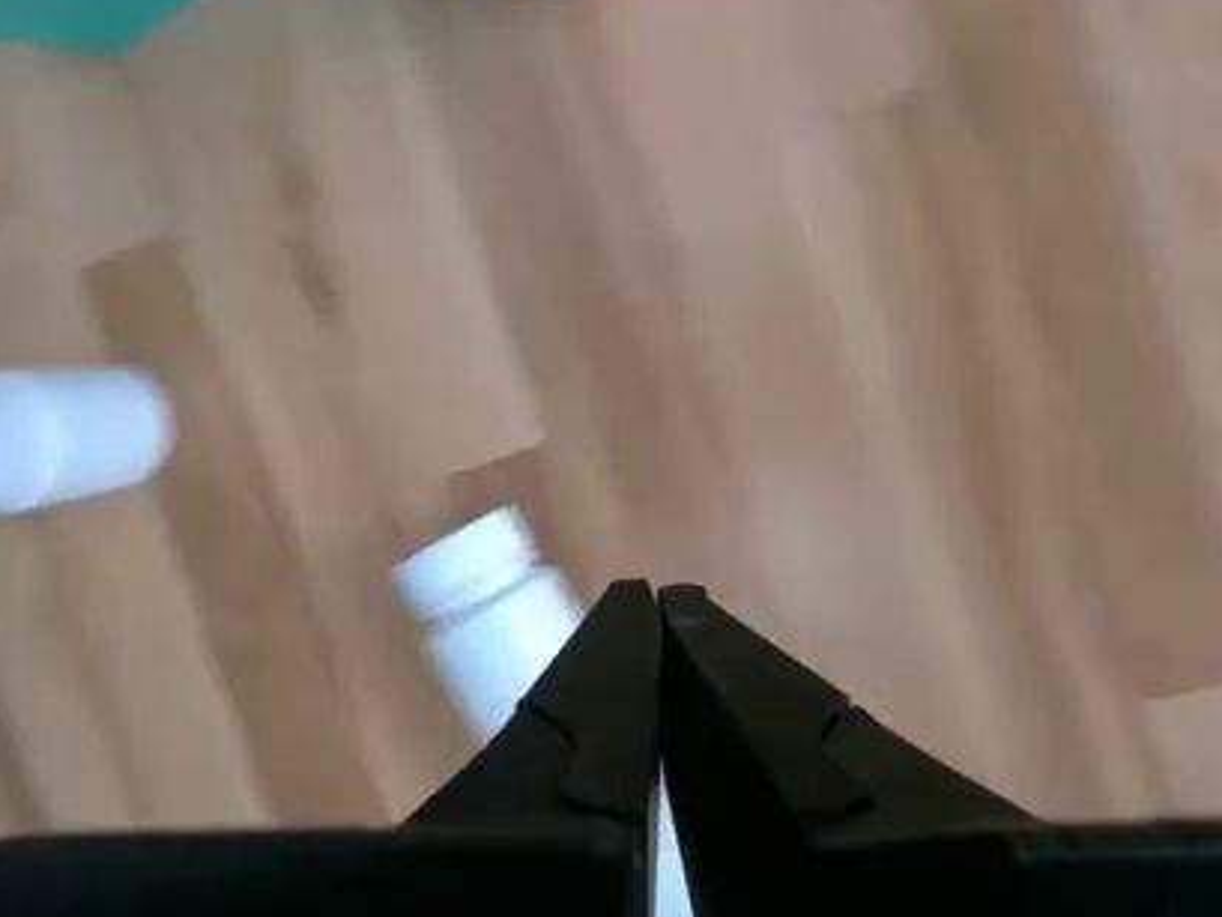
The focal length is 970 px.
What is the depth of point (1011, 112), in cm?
24.6
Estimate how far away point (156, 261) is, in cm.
30.9
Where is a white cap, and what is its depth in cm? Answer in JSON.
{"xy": [476, 560], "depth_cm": 25.5}
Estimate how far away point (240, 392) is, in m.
0.31
